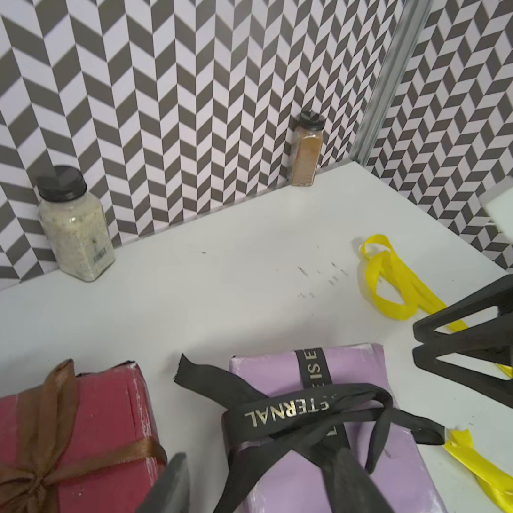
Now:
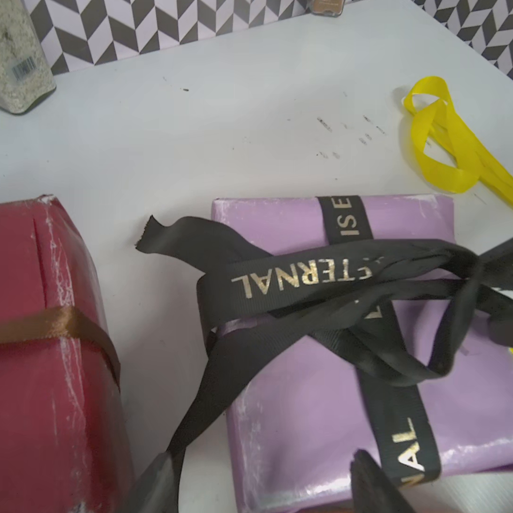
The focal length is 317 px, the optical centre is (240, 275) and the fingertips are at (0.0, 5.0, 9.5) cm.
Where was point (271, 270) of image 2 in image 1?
[267, 408]
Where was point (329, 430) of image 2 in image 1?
[306, 512]
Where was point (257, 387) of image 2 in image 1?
[262, 484]
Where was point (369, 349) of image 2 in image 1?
[327, 458]
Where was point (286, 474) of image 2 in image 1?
out of view
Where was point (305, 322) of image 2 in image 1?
[289, 442]
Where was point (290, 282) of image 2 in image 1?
[279, 415]
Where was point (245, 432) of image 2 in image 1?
out of view
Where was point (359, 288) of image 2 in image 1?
[321, 418]
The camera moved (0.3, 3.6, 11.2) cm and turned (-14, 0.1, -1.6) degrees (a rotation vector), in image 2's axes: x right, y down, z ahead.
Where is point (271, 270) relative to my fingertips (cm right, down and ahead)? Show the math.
In image 1: (267, 408)
Lens distortion: small, but non-square pixels can throw off triangulation
Depth by eye ≈ 14.7 cm
Right of the camera = (x - centre x) · depth / focal length = (271 - 240) · 14.7 / 317 = 1.4 cm
Down from the camera = (y - centre y) · depth / focal length = (270 - 275) · 14.7 / 317 = -0.2 cm
From the fingertips = (right, down, depth) - fingertips = (1.4, -0.2, 14.7) - (0.0, 5.0, 9.5) = (1.4, -5.2, 5.2) cm
If I closed now, would that point be between the fingertips? no
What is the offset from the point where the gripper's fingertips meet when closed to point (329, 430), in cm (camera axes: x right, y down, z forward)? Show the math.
In image 1: (306, 512)
Lens distortion: small
With the camera's turn undone = (306, 512) rotated by (14, -0.1, 1.6) degrees = (292, 410)
Disparity in x = 292 - 329 = -37 px
Pixels from centre = 292 - 240 = 52 px
Depth = (focal length · move right - pixels from centre · move ahead) / disparity = (317 · 0.3 - 52 · 11.2) / (-37) = (95.1 - 582.4) / (-37) = -487.3 / (-37) = 13.2 cm
Right of the camera ≈ 3.7 cm
Down from the camera ≈ 6.0 cm
From the fingertips = (right, down, depth) - fingertips = (3.7, 6.0, 13.2) - (0.0, 5.0, 9.5) = (3.7, 1.0, 3.7) cm
If I closed now, would that point be between the fingertips? no
